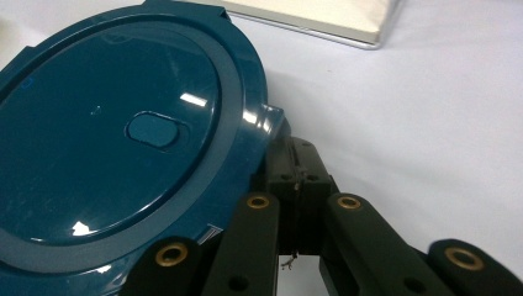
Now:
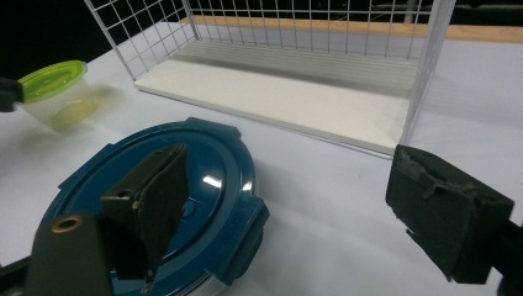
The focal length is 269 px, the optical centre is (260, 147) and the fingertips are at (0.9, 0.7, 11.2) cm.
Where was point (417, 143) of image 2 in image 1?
[404, 28]
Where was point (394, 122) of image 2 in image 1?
[377, 0]
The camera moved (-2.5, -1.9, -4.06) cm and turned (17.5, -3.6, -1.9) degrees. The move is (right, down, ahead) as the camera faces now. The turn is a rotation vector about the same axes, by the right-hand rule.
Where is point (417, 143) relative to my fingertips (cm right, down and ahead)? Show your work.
Match in image 1: (404, 28)
Lens distortion: small
With the camera's turn undone = (404, 28) rotated by (-17.5, 3.6, 1.9) degrees = (416, 119)
Shift in y = 119 - 143 = -24 px
Pixels from centre = 119 - 147 = -28 px
Depth = (focal length * move down - pixels from centre * move ahead) / shift = (269 * (-1.9) - (-28) * (-4.06)) / (-24) = (-511.1 - 113.68) / (-24) = -624.78 / (-24) = 26.0 cm
Right of the camera = (x - centre x) * depth / focal length = (417 - 260) * 26.0 / 269 = 15.2 cm
Down from the camera = (y - centre y) * depth / focal length = (143 - 147) * 26.0 / 269 = -0.4 cm
From the fingertips = (right, down, depth) - fingertips = (15.2, -0.4, 26.0) - (0.9, 0.7, 11.2) = (14.3, -1.1, 14.8) cm
Between the fingers? no
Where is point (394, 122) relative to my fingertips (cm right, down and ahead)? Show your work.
Match in image 1: (377, 0)
Lens distortion: small
With the camera's turn undone = (377, 0) rotated by (-17.5, 3.6, 1.9) degrees = (387, 95)
Shift in y = 95 - 122 = -27 px
Pixels from centre = 95 - 147 = -52 px
Depth = (focal length * move down - pixels from centre * move ahead) / shift = (269 * (-1.9) - (-52) * (-4.06)) / (-27) = (-511.1 - 211.12) / (-27) = -722.22 / (-27) = 26.7 cm
Right of the camera = (x - centre x) * depth / focal length = (394 - 260) * 26.7 / 269 = 13.3 cm
Down from the camera = (y - centre y) * depth / focal length = (122 - 147) * 26.7 / 269 = -2.5 cm
From the fingertips = (right, down, depth) - fingertips = (13.3, -2.5, 26.7) - (0.9, 0.7, 11.2) = (12.4, -3.2, 15.5) cm
Between the fingers? no
